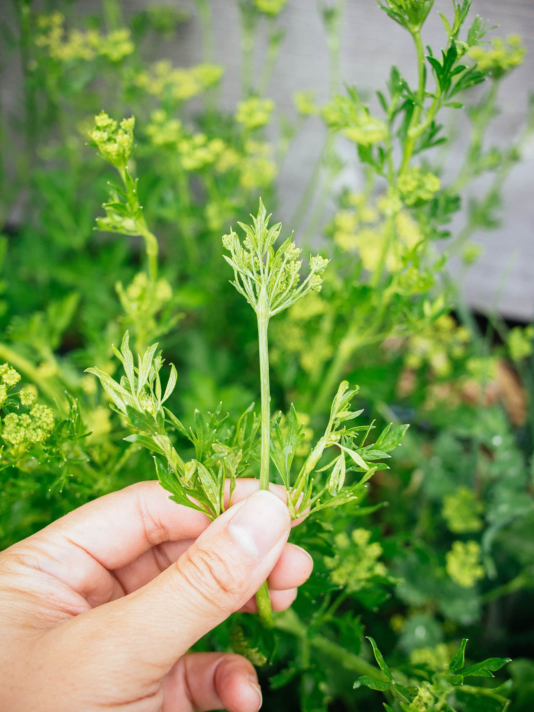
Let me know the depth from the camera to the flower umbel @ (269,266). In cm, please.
19.9 cm
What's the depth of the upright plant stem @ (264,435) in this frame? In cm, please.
19.7 cm
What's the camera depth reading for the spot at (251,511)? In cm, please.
20.5 cm
